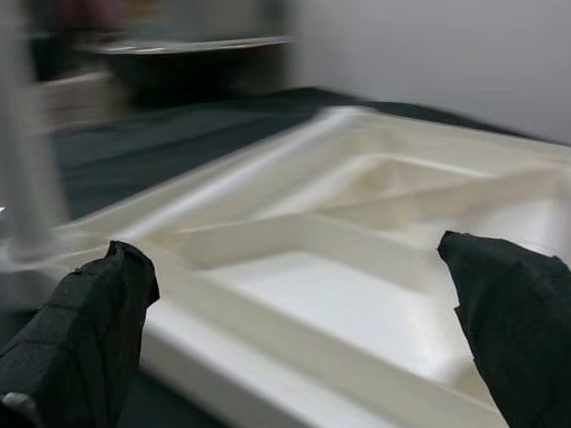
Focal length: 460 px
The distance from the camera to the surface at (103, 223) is 348 millimetres.
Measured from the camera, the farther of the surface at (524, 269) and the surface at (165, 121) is the surface at (165, 121).
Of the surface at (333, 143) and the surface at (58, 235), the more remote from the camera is the surface at (333, 143).
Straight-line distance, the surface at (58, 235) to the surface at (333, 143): 331 millimetres.
